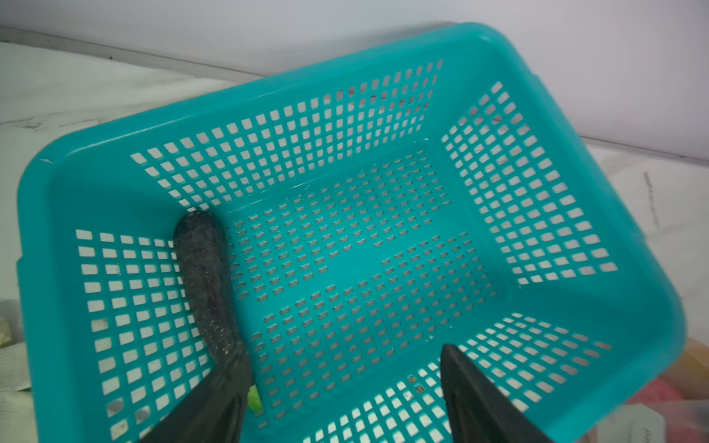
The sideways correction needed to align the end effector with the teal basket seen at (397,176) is 5.8 centimeters right.
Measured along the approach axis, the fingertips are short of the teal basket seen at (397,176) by 20.6 centimeters.
